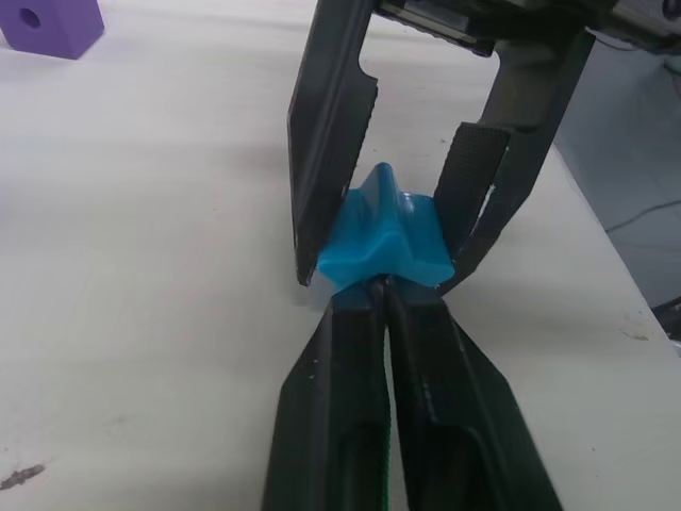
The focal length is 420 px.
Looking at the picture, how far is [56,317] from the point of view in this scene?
108 mm

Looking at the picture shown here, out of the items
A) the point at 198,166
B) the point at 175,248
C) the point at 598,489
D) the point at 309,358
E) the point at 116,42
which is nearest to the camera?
the point at 309,358

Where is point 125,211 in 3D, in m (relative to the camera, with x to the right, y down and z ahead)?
(-0.069, -0.014, 0.133)

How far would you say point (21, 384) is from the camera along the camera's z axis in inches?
3.79

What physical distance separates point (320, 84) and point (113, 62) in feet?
0.498

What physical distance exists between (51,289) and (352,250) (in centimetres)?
8.3

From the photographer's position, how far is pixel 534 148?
95 mm

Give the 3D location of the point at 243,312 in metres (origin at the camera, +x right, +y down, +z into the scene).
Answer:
(-0.026, 0.016, 0.114)

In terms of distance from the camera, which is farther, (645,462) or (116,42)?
(116,42)

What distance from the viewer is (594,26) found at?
0.288 feet

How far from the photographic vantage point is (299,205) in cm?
9.3

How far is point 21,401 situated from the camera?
0.094 m

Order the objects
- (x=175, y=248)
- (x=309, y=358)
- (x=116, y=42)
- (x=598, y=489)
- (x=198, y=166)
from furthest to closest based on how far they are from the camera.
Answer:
1. (x=116, y=42)
2. (x=198, y=166)
3. (x=175, y=248)
4. (x=598, y=489)
5. (x=309, y=358)

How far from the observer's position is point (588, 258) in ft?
0.484

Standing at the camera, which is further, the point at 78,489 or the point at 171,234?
the point at 171,234

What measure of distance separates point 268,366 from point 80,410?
1.70 inches

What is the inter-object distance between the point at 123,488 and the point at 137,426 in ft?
0.041

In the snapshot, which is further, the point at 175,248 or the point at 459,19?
the point at 175,248

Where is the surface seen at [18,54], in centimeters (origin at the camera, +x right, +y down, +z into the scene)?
(-14.1, -8.8, 18.2)

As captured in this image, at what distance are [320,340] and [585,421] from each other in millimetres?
80

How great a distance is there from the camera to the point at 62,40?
17.8cm

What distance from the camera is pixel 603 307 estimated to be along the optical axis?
0.134m

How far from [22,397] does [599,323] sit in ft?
0.517
